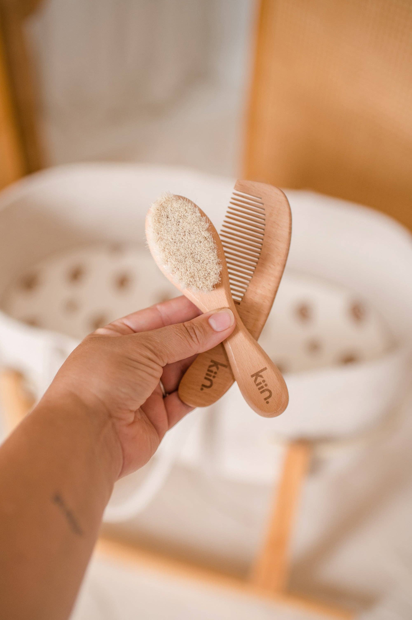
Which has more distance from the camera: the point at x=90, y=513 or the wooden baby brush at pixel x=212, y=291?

the wooden baby brush at pixel x=212, y=291

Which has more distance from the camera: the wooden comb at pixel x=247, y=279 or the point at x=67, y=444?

the wooden comb at pixel x=247, y=279

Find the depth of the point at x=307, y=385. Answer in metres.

approx. 0.496 m

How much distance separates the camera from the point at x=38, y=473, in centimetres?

approx. 29.1 cm

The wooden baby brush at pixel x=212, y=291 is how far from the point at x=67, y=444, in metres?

approx. 0.121 m

